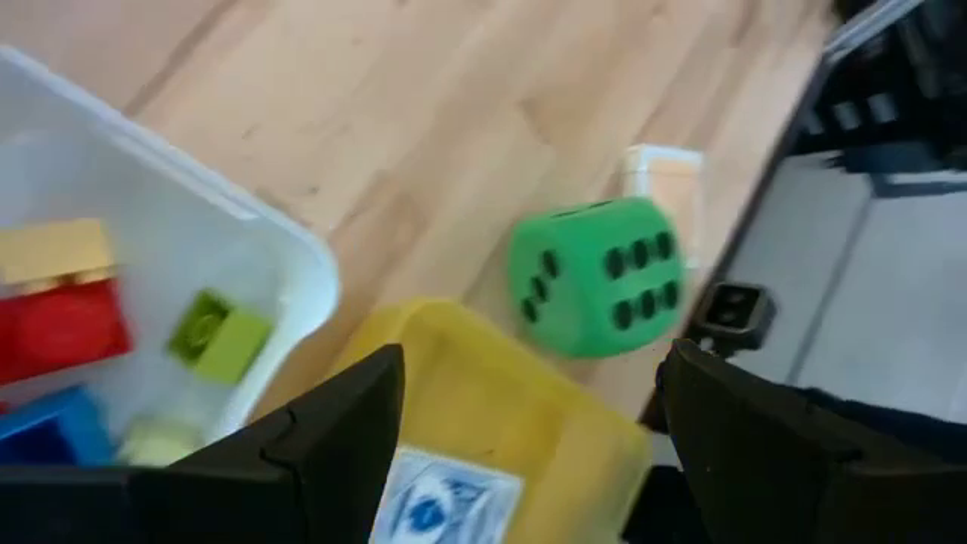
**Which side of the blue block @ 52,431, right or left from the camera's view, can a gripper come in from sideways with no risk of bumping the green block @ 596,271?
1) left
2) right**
1)

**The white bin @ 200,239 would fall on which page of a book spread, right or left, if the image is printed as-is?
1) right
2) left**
2)

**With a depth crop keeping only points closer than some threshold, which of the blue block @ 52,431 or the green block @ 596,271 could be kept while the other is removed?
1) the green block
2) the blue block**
2)

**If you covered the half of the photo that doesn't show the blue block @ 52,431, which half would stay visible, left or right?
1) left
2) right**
1)

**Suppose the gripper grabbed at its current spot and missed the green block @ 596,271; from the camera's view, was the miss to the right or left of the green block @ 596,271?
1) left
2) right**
1)

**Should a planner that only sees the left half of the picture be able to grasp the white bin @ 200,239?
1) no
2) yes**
2)

